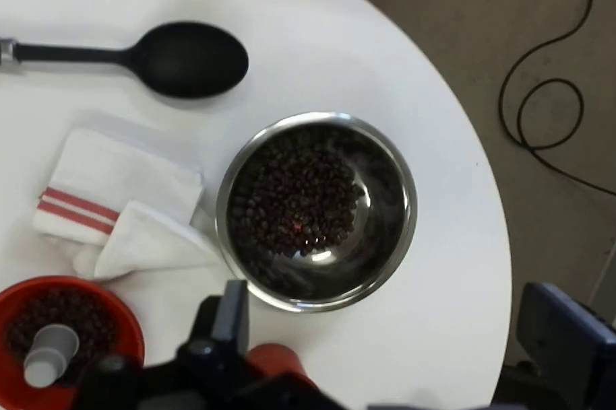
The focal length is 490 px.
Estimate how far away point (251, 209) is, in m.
0.520
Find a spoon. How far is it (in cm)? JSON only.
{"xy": [188, 59], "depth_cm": 45.0}
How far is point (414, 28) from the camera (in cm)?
126.4
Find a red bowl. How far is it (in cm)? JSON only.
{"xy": [38, 404], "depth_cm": 52.0}
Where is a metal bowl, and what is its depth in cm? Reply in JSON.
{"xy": [329, 278], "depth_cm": 52.8}
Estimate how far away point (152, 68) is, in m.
0.452
